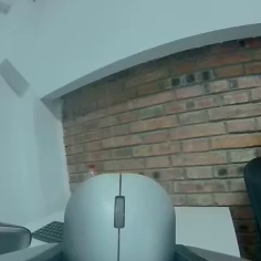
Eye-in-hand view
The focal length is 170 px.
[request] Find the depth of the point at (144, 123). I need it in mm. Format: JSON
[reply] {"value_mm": 797}
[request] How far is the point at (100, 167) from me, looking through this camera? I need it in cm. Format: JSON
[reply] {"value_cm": 88.4}
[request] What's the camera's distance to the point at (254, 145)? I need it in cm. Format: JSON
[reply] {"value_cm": 57.3}
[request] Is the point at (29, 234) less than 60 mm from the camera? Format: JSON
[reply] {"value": false}
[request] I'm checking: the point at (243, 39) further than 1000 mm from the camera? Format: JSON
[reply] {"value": false}
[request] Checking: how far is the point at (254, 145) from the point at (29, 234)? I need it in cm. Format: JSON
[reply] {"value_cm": 73.7}
